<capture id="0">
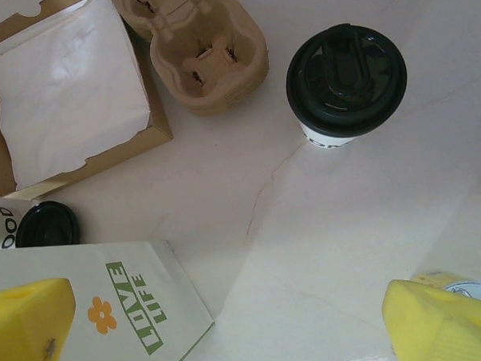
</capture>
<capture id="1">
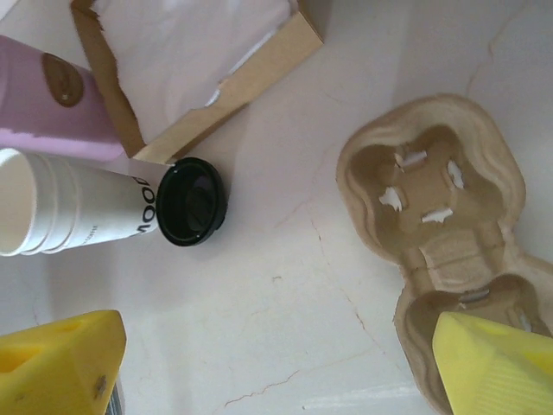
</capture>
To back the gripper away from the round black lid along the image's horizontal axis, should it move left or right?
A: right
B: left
A
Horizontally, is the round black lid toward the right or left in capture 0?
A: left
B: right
B
